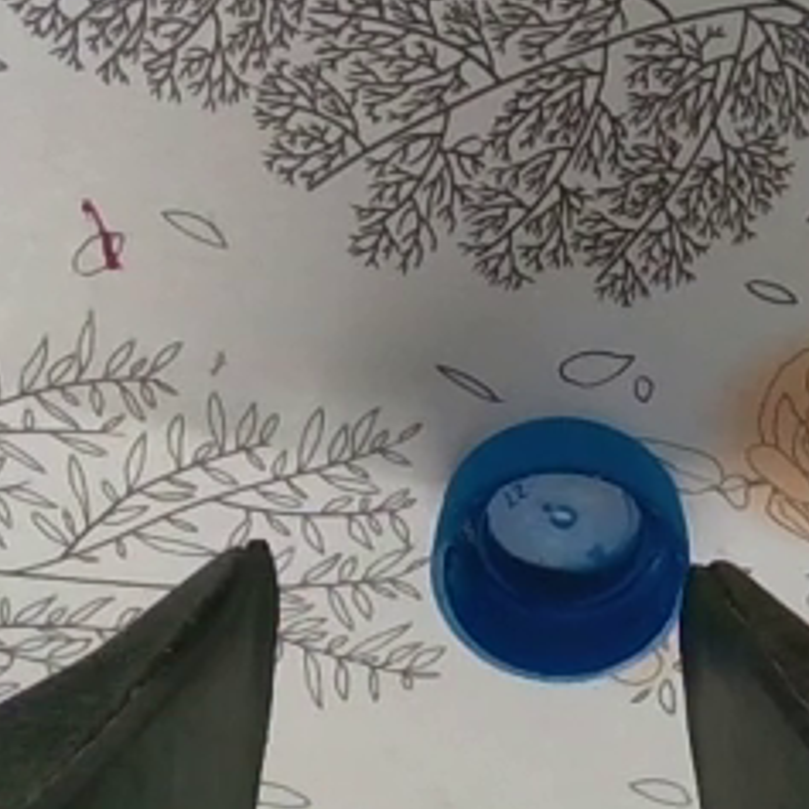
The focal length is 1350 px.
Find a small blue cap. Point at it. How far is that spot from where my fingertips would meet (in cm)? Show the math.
Where the fingertips would meet: at (475, 584), depth ≈ 14.9 cm
Small blue cap: at (564, 537), depth ≈ 16.7 cm
Ahead = object depth - fingertip depth = 16.7 - 14.9 = 1.8 cm
Right of the fingertips ≈ 1.1 cm
Down from the fingertips ≈ -0.3 cm
Total distance = √(ahead² + right² + down²) = √(1.8² + 1.1² + (-0.3)²) = 2.1 cm
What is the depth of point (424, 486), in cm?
16.9
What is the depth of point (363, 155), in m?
0.150
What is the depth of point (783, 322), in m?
0.157
